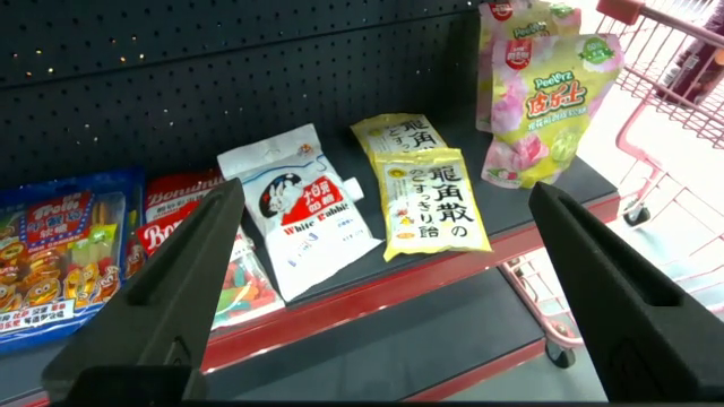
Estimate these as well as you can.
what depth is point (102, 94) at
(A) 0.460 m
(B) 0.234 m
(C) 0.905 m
(A) 0.460 m

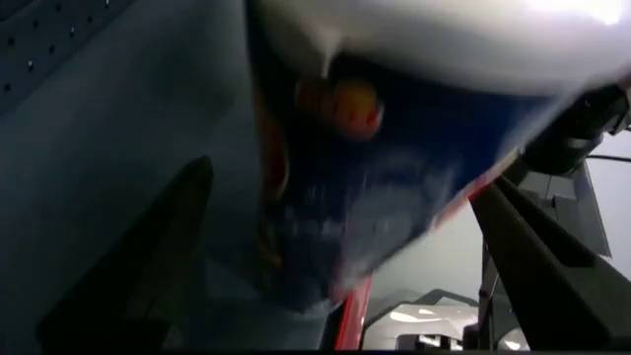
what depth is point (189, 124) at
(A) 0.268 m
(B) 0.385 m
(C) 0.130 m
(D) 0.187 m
(A) 0.268 m

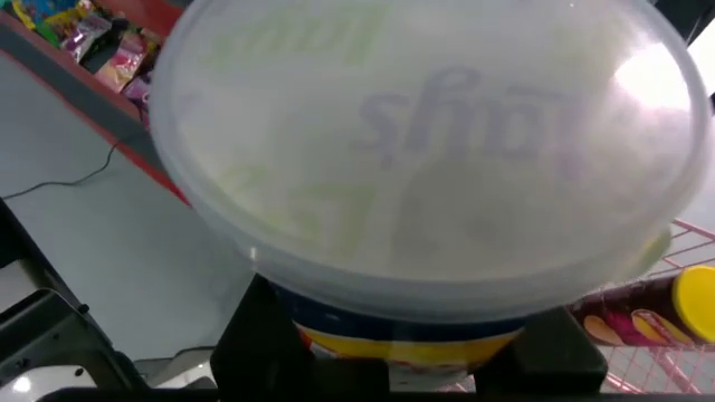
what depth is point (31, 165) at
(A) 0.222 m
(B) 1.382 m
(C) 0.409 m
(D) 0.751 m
(B) 1.382 m

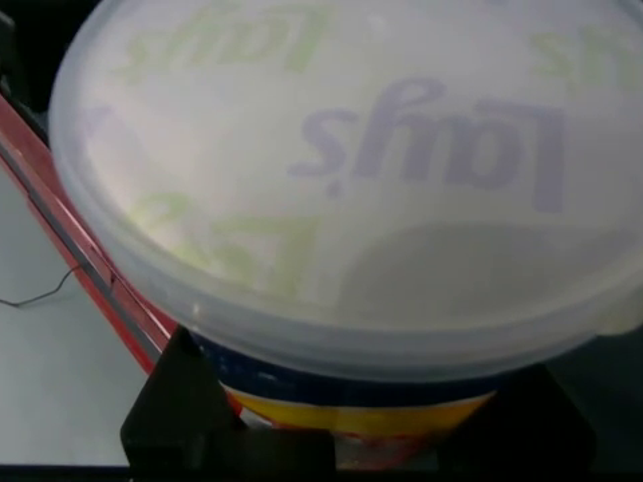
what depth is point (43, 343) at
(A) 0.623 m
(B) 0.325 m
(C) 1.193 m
(C) 1.193 m

